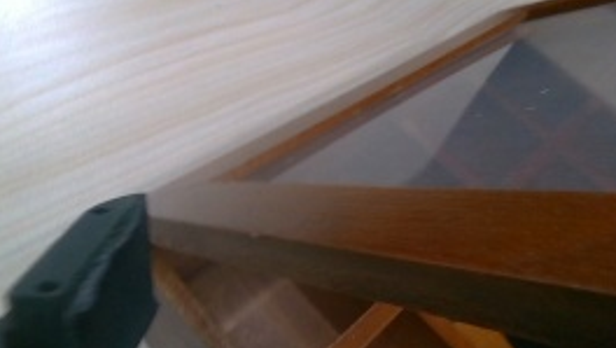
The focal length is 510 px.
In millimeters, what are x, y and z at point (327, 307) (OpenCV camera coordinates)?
(8, 57, 215)

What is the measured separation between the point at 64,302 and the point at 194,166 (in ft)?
0.59

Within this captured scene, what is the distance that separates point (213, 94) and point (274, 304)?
123 mm

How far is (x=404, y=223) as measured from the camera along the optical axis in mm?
88

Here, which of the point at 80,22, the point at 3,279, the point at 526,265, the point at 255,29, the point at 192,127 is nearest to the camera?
the point at 526,265

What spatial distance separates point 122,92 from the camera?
0.26m

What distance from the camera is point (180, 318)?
0.14 meters

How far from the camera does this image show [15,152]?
8.42 inches

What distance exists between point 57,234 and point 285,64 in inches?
6.66

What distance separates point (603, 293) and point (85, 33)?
0.915 ft

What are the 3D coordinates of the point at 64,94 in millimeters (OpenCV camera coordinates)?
(-120, -39, 242)

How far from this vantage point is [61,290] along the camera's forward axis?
0.06 metres

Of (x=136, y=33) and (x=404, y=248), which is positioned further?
(x=136, y=33)

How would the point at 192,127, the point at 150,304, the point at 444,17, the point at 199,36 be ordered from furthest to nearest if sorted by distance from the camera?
the point at 444,17, the point at 199,36, the point at 192,127, the point at 150,304

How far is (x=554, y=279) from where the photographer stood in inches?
2.50

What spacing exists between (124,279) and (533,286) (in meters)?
0.06

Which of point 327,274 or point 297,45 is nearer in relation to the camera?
point 327,274

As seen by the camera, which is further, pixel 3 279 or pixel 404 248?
pixel 3 279

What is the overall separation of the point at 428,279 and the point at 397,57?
0.966 feet

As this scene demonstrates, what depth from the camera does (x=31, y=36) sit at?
0.848 ft

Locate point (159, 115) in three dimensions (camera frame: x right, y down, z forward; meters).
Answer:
(-0.075, -0.030, 0.253)

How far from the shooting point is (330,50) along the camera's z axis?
1.091ft

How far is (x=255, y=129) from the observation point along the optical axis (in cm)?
26.8
